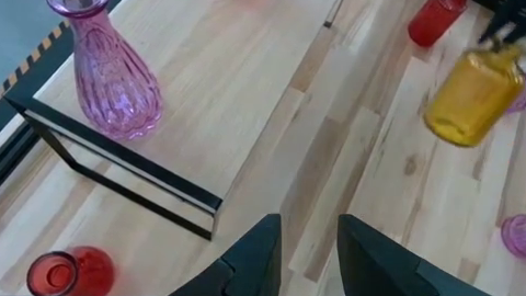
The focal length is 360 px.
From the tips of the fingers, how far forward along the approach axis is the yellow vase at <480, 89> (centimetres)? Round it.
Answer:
22
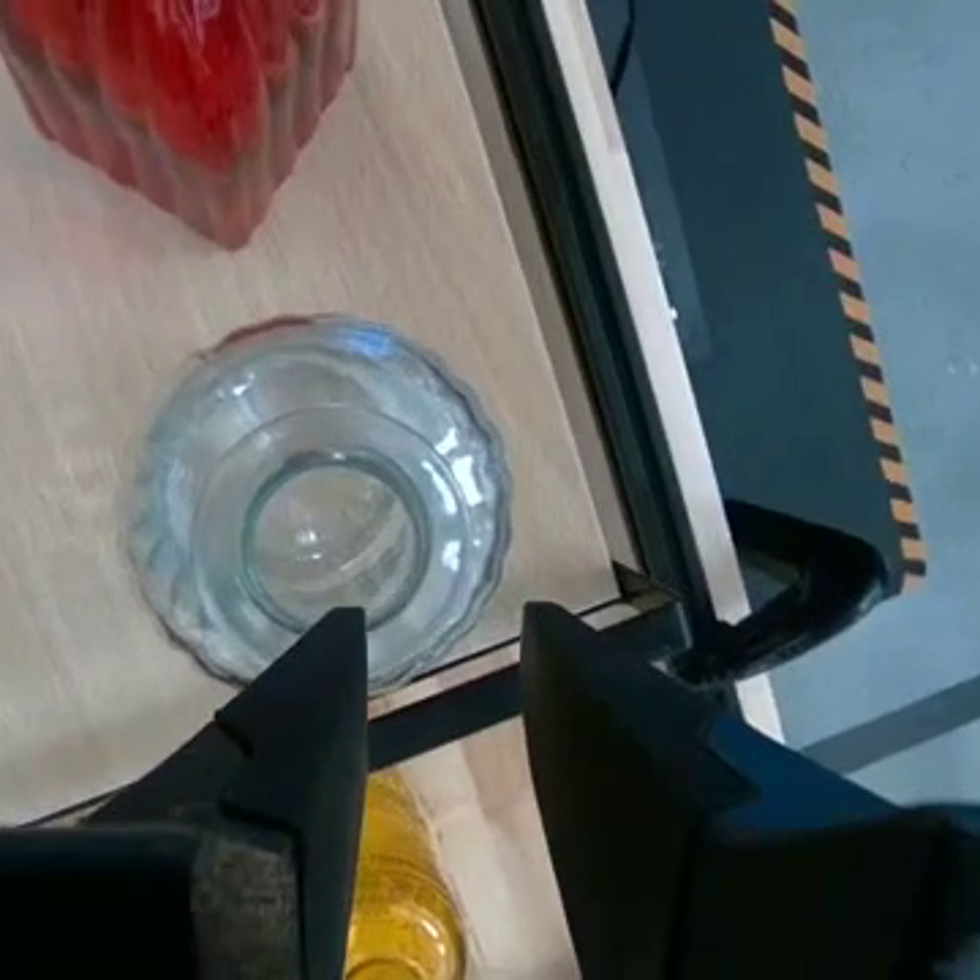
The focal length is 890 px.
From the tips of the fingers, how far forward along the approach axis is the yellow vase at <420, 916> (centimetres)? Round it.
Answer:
12
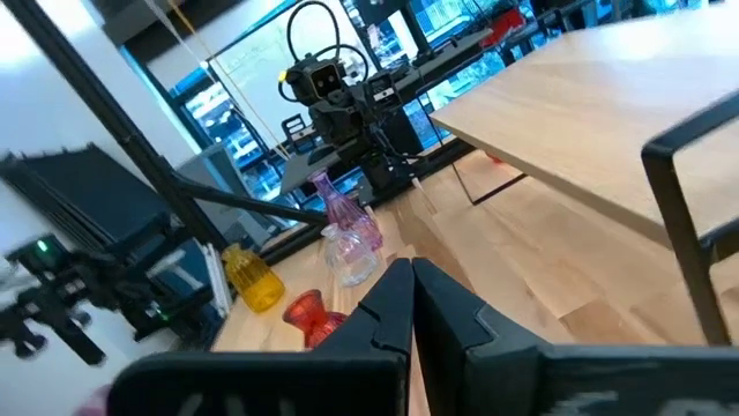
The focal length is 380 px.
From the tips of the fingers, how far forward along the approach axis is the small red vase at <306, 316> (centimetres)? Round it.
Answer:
16
